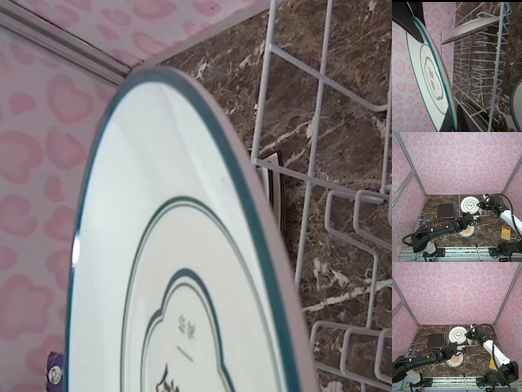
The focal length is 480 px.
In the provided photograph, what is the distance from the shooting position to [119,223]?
19.5 cm

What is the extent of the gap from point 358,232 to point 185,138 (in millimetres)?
275

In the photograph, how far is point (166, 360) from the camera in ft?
0.550

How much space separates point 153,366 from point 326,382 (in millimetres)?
238

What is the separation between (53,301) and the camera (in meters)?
0.814

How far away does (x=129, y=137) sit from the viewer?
0.173 m

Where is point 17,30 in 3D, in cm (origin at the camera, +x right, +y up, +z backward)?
(-24.1, 21.8, -80.2)

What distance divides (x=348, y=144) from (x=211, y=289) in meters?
0.318

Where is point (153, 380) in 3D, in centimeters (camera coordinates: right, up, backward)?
(-1.4, -6.3, -17.8)

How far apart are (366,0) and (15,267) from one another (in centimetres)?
60.7

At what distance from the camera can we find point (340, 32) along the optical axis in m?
0.464

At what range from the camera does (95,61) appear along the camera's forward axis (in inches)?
33.76

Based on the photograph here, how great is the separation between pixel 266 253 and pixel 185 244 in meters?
0.076

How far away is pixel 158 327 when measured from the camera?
17.4 centimetres

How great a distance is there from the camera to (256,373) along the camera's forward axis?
0.109 m

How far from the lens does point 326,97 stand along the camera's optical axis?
0.456m

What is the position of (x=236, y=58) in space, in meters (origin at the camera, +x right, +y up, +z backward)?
(0.055, 0.153, -0.602)

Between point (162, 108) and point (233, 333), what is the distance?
6.1 cm
